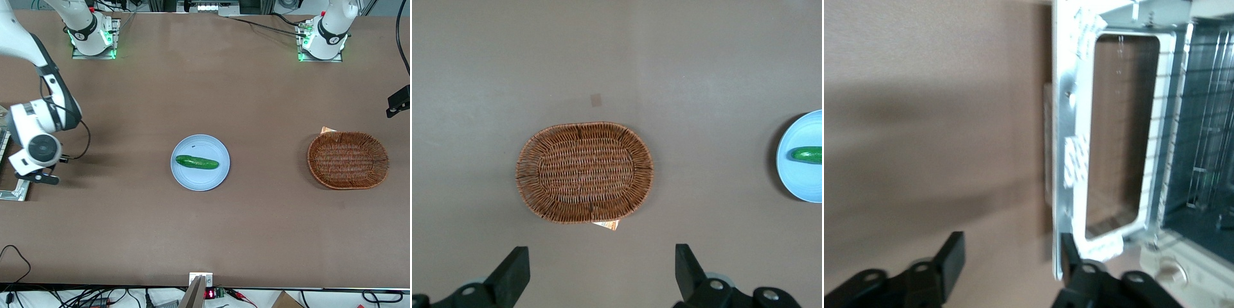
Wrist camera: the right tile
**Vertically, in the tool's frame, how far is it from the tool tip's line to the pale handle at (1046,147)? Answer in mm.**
45 up

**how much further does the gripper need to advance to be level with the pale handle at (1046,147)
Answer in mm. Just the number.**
120

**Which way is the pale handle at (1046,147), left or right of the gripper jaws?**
right

